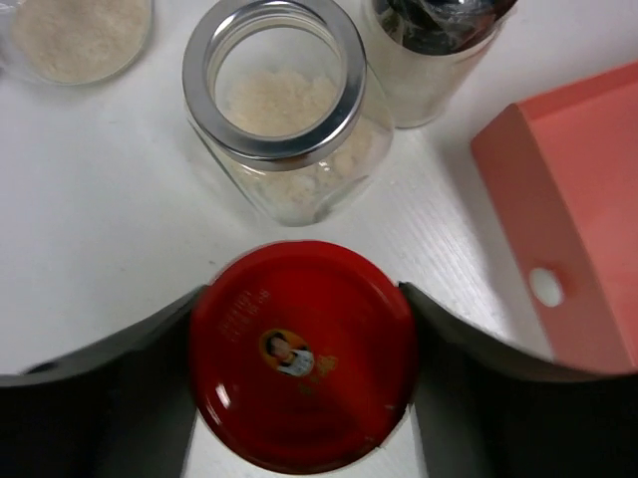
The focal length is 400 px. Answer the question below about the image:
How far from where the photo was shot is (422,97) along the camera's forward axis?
20.0 cm

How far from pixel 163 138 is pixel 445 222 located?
0.182 m

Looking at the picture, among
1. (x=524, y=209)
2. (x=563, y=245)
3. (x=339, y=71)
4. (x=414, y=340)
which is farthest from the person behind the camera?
(x=524, y=209)

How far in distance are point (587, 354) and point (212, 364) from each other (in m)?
0.195

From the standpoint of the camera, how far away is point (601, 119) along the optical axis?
239mm

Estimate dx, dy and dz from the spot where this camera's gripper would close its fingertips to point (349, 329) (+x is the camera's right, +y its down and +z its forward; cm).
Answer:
(1.3, 0.4, -4.3)

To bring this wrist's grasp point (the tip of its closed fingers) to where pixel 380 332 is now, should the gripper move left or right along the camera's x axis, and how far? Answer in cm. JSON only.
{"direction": "right", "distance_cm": 2.1}

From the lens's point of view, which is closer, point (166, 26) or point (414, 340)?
point (414, 340)

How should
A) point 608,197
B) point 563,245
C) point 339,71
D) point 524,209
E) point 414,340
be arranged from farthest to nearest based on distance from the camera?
point 608,197
point 524,209
point 563,245
point 339,71
point 414,340

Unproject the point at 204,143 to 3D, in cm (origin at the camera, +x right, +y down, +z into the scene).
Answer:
(-7.2, -6.1, 24.5)

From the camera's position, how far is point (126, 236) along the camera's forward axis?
244mm

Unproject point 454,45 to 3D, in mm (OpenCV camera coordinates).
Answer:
(52, -76, 151)

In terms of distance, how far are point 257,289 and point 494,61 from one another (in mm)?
224

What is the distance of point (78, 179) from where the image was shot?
0.810ft

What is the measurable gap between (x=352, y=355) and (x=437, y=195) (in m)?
0.161

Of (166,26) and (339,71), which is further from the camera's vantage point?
(166,26)

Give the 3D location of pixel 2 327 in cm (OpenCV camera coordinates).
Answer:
(-19.9, 5.3, 24.4)

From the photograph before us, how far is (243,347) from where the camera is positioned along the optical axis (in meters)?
0.107

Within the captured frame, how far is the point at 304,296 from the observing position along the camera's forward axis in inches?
4.22

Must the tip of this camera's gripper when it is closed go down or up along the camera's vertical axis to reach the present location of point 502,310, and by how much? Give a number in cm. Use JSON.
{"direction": "down", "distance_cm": 2.2}

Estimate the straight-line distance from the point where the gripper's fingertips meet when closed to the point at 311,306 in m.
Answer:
0.042

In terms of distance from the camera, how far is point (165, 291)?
242 mm

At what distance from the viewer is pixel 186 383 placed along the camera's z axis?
0.308 ft

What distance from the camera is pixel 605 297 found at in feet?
0.562

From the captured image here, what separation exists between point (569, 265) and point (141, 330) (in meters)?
0.189

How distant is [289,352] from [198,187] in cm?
16.6

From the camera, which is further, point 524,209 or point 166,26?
point 166,26
